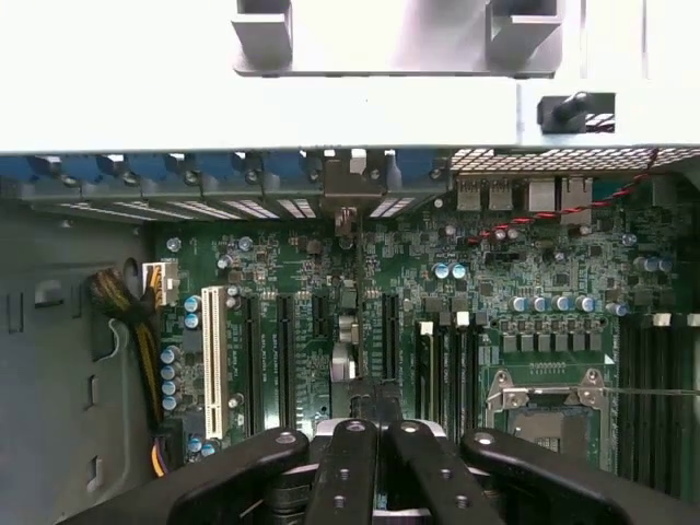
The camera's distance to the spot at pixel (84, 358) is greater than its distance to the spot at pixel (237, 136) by 3.5 inches.
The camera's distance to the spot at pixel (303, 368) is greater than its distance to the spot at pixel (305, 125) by 6.0 inches.
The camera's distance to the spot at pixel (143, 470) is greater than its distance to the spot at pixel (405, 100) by 5.5 inches.
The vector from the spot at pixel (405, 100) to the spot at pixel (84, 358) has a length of 7.1 inches.
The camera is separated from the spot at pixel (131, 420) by 9.2 inches.
